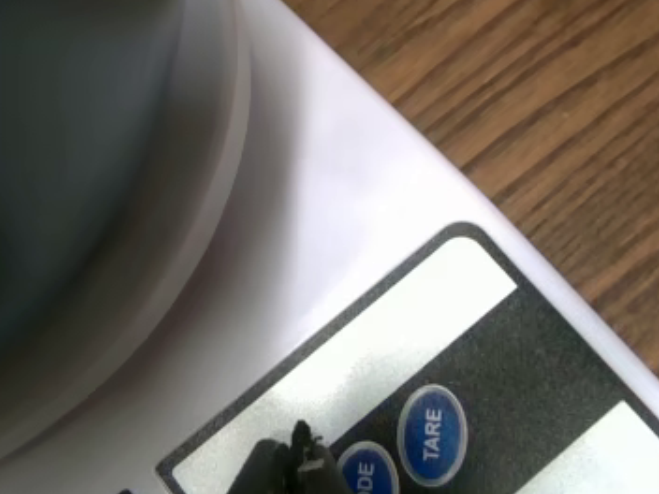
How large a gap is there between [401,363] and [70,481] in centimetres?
5.9

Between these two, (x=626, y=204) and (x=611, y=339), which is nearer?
(x=611, y=339)

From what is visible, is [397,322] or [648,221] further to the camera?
[648,221]

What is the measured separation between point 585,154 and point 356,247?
58 millimetres

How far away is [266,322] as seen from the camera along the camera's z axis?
10.4 centimetres

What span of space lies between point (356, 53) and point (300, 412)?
8.7 cm

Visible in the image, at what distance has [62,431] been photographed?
101 mm

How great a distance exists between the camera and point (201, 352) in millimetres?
103

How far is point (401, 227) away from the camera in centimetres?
10.7

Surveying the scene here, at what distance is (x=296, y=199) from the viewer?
11.0 cm

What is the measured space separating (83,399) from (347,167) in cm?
6.2

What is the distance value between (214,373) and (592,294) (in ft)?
0.24

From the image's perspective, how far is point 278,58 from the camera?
118 mm

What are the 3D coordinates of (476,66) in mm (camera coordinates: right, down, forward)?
(33, -41, 141)

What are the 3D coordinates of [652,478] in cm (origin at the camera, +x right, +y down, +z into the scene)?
(5.0, 3.6, 9.5)

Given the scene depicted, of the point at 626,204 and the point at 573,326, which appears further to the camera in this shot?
the point at 626,204

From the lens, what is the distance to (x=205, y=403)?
0.332 ft

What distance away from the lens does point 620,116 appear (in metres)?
0.13

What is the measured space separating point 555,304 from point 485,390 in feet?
0.06

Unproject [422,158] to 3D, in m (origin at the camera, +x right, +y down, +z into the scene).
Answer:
(0.016, -0.016, 0.111)

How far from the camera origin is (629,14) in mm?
140
